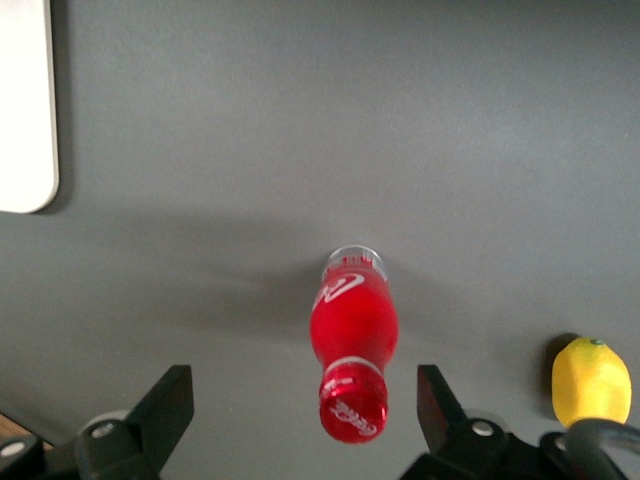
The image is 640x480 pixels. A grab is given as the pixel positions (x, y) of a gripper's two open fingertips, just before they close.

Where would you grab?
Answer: [[298, 360], [408, 359]]

